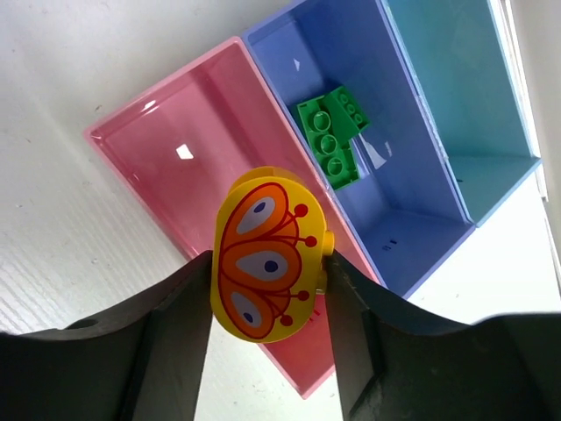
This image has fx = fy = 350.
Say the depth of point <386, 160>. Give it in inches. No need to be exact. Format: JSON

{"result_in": 10}

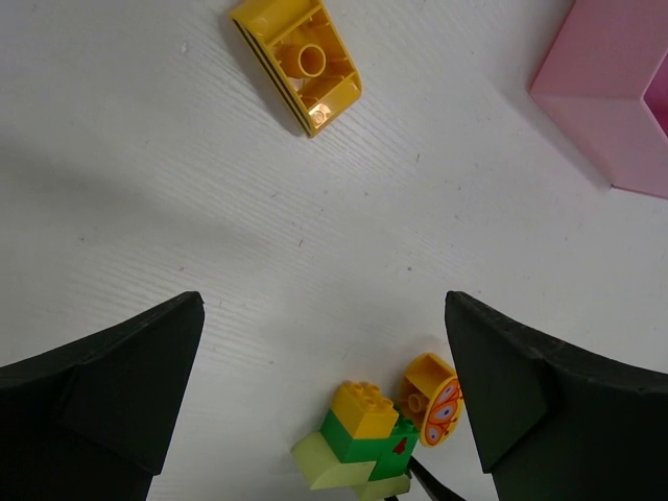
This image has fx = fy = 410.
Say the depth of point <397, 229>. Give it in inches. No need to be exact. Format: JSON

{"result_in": 10}

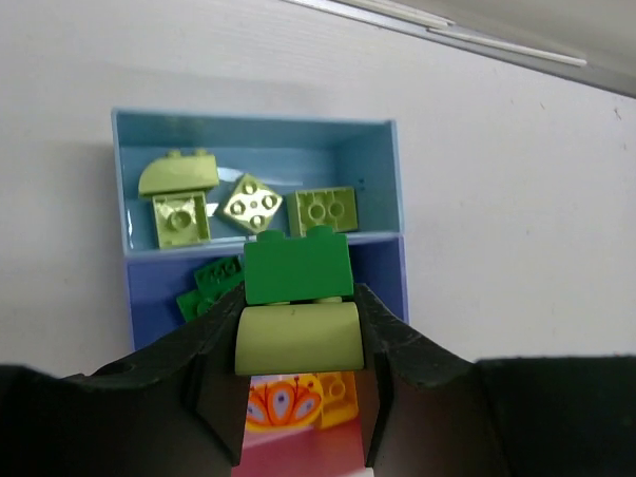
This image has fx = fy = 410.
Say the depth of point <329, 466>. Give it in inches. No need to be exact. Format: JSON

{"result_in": 10}

